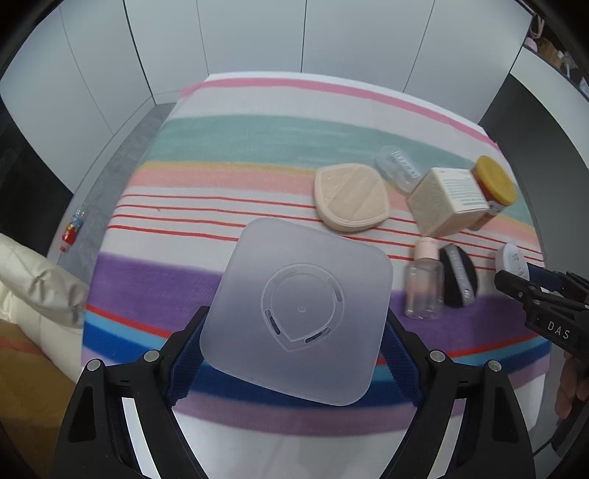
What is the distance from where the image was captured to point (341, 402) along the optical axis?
83mm

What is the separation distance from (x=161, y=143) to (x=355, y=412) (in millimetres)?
328

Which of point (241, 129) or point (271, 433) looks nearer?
point (271, 433)

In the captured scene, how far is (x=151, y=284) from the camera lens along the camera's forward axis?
0.153m

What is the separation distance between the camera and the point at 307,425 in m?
0.121

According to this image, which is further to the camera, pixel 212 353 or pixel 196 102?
pixel 196 102

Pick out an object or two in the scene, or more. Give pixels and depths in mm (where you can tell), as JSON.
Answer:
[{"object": "frosted square lid", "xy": [298, 311], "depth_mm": 97}, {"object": "beige sponge", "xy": [352, 197], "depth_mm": 171}, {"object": "striped cloth", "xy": [239, 136], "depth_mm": 219}, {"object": "small clear case", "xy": [399, 169]}]

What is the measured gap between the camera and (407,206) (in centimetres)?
19.2

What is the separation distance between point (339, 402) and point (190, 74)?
1.352 metres

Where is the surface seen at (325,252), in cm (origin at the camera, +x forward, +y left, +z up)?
(10.7, -1.6, -0.2)

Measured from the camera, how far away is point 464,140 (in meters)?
0.257

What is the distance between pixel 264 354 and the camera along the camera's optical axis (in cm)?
9.0

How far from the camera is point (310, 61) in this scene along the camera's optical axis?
73.6 centimetres

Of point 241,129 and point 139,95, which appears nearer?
point 241,129

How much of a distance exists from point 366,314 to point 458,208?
115 millimetres

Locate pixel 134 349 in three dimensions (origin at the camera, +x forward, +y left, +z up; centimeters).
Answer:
(13.2, 12.4, -7.9)

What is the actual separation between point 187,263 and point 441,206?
0.664 ft

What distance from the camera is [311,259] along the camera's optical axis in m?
0.105
